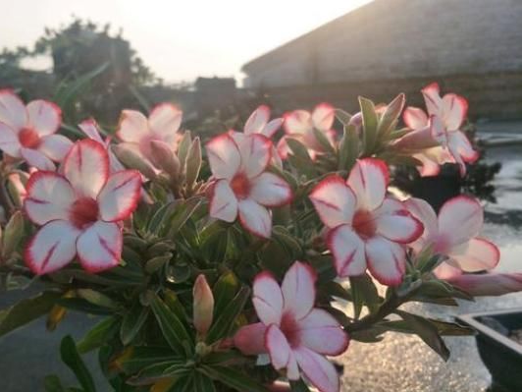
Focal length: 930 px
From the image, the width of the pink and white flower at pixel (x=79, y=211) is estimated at 7.1 cm.
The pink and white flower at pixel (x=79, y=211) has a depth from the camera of 49.6 cm.
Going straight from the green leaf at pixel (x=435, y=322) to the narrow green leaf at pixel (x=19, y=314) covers 26.0 cm.
